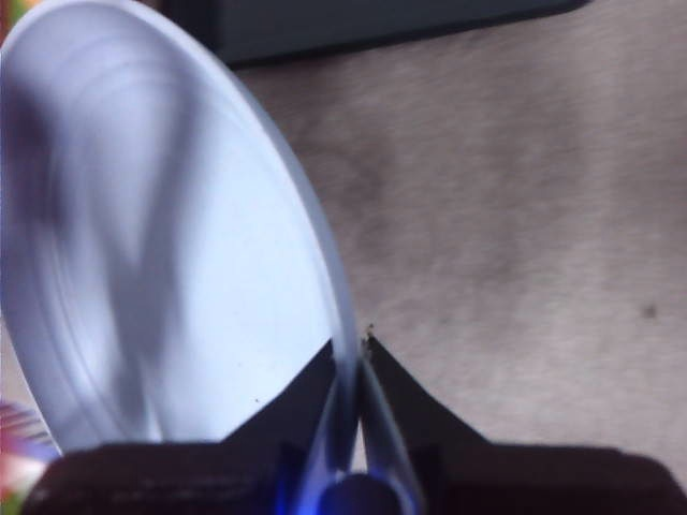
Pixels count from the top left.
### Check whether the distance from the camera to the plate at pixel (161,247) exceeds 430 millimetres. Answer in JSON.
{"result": false}

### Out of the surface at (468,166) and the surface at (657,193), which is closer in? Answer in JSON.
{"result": "surface at (657,193)"}

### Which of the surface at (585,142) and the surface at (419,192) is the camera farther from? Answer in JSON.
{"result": "surface at (419,192)"}

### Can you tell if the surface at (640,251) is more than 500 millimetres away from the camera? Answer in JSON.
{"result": false}

